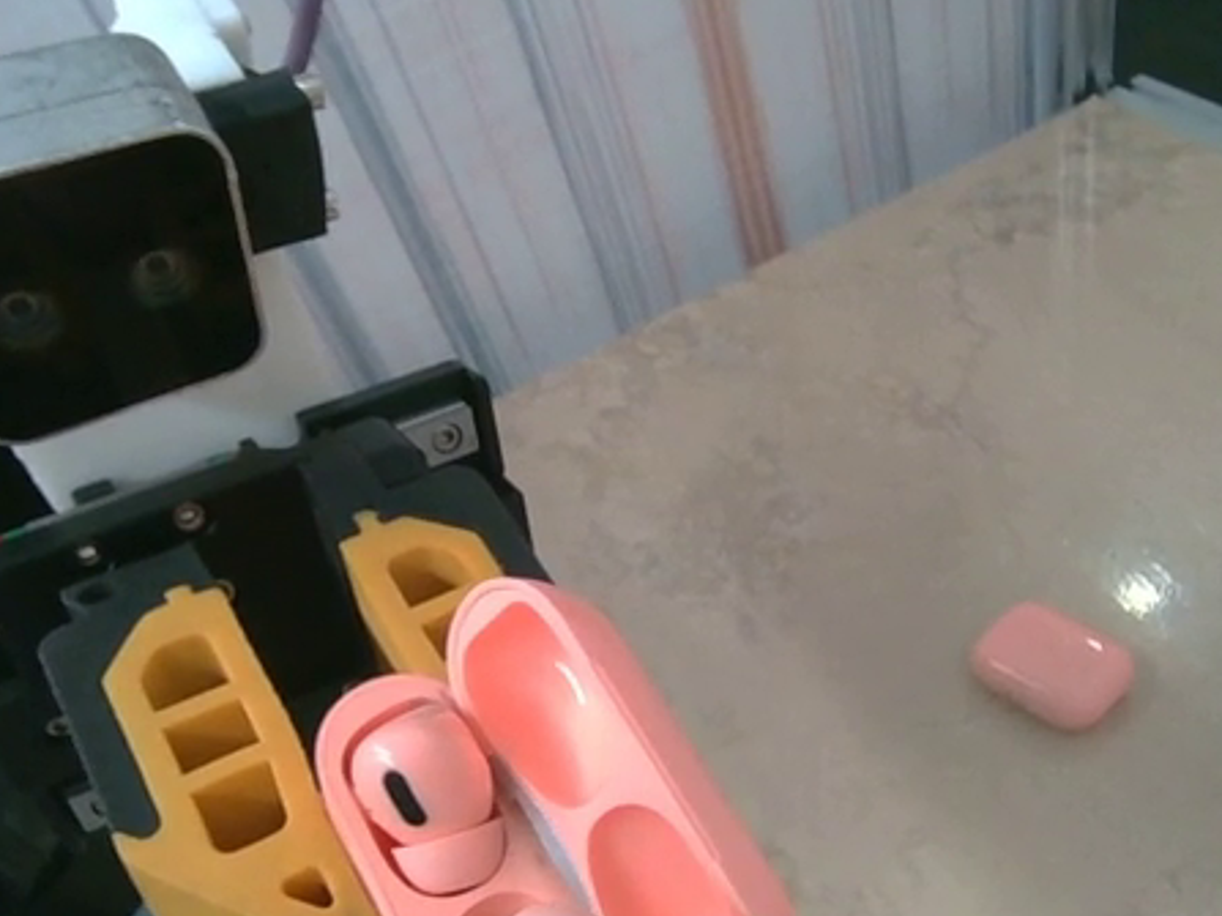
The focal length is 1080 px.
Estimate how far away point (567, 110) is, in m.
0.682
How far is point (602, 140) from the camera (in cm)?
70.2
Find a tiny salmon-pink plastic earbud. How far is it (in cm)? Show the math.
Location: (419, 772)
Opposite edges: (391, 719), (474, 885)
Apparent size = √((474 - 391)² + (885 - 719)²) = 186 px
True size ≈ 2.2 cm
Distance = focal length × true size / apparent size = 1080 × 2.2 / 186 = 12.8 cm
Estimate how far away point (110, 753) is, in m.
0.140
